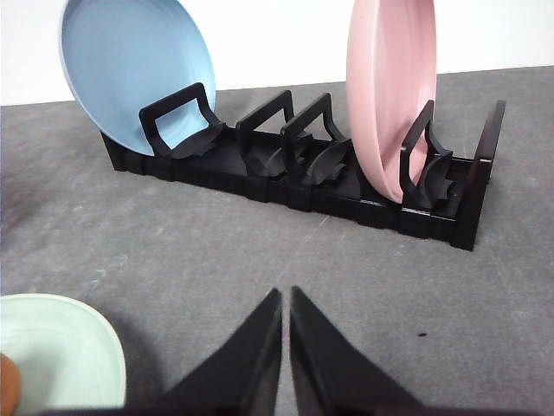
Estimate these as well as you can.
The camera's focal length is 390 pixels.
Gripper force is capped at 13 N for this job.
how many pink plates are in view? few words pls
Just one

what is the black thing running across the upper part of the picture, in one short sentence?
It's a black dish rack with upright dividers.

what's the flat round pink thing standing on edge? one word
Plate

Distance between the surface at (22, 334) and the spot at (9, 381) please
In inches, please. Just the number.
2.2

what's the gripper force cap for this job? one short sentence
The gripper force is capped at 13 N.

